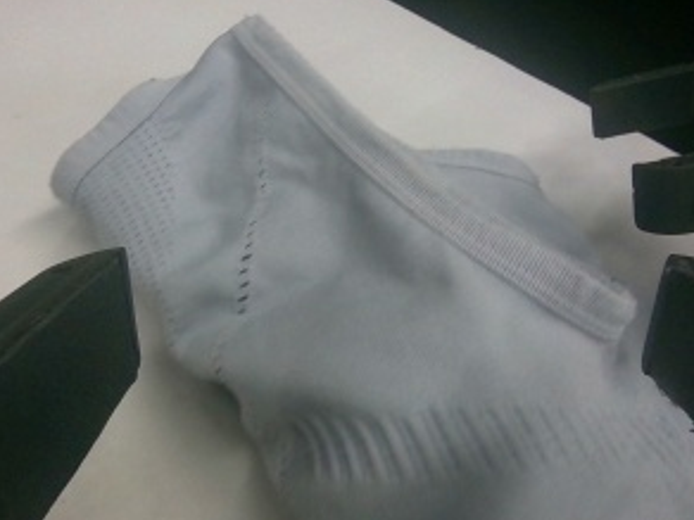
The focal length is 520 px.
camera to the garment at pixel (362, 262) distance pls
Answer: approx. 15.6 cm
camera to the surface at (260, 354) distance pls
Answer: approx. 14.6 cm
camera to the surface at (500, 286) distance pls
Answer: approx. 14.6 cm
camera to the surface at (336, 148) distance pls
Answer: approx. 16.9 cm
camera to the surface at (300, 32) distance pls
Answer: approx. 35.9 cm
camera to the surface at (226, 24) distance pls
Answer: approx. 34.4 cm
How far into the scene is the surface at (98, 172), counting from the camera?
Answer: approx. 18.5 cm
what depth is the surface at (431, 290) at
Answer: approx. 14.4 cm
